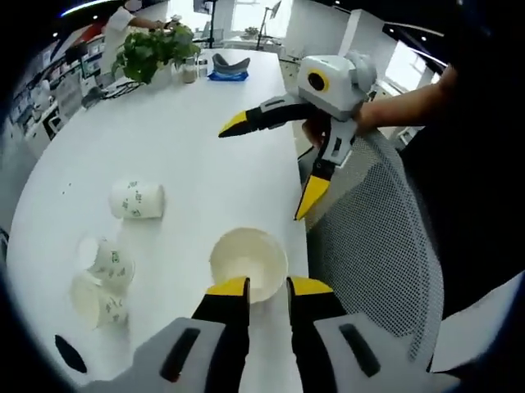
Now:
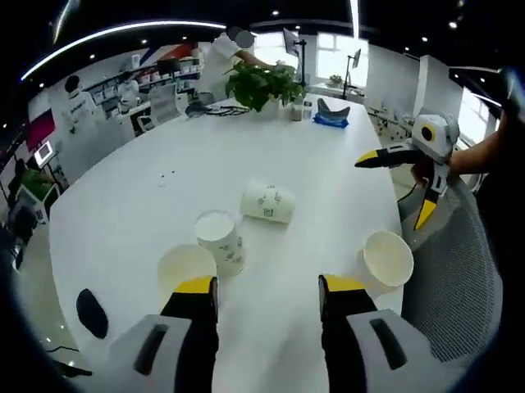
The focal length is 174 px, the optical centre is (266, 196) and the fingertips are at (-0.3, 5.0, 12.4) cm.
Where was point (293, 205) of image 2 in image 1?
[159, 197]
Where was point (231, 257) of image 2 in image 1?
[113, 274]
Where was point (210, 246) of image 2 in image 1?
[91, 272]
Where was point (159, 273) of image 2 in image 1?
[71, 308]
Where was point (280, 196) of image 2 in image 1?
[140, 195]
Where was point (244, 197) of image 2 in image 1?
[111, 203]
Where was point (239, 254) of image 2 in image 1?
[120, 267]
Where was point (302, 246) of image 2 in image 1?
[179, 239]
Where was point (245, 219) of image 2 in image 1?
[125, 222]
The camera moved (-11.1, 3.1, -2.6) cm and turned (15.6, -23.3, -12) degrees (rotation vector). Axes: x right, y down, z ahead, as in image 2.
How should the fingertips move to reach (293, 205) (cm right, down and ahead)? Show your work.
Match in image 1: (159, 197)
Lens distortion: too large to triangulate
Estimated depth ≈ 28.8 cm
Right of the camera ≈ 4.5 cm
Down from the camera ≈ 1.7 cm
Offset = (right, down, depth) - fingertips = (4.5, 1.7, 28.8) - (-0.3, 5.0, 12.4) = (4.8, -3.3, 16.4) cm
Is that point where the fingertips would close? no
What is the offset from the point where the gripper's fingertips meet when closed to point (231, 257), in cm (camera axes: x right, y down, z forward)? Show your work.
Match in image 1: (113, 274)
Lens distortion: too large to triangulate
Estimated depth ≈ 21.5 cm
Right of the camera ≈ -4.5 cm
Down from the camera ≈ 8.1 cm
Offset = (right, down, depth) - fingertips = (-4.5, 8.1, 21.5) - (-0.3, 5.0, 12.4) = (-4.2, 3.1, 9.1) cm
Is that point where the fingertips would close? no
